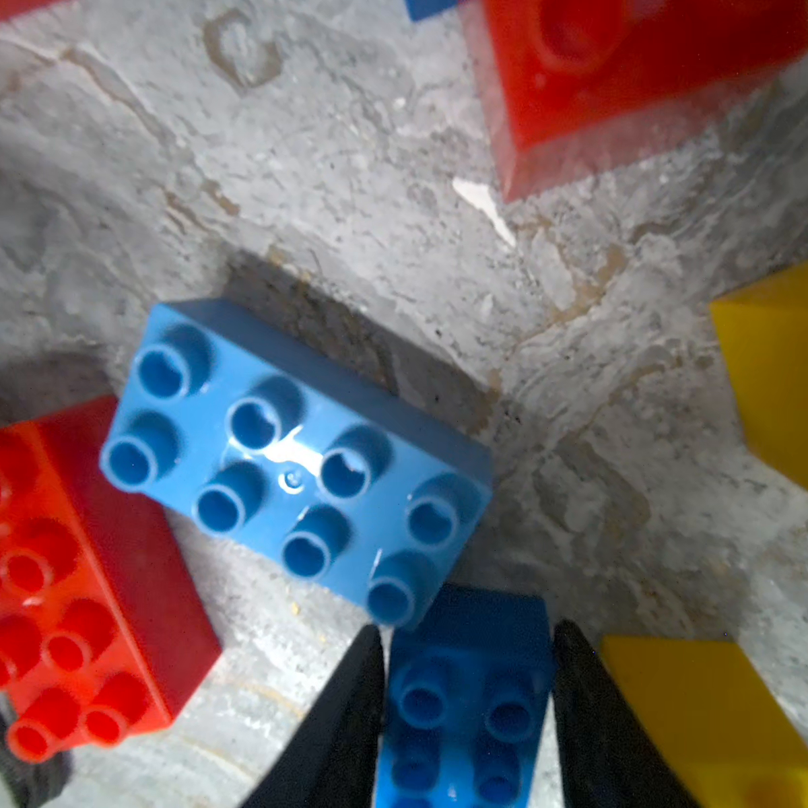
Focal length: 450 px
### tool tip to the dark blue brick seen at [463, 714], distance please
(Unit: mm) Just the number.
11

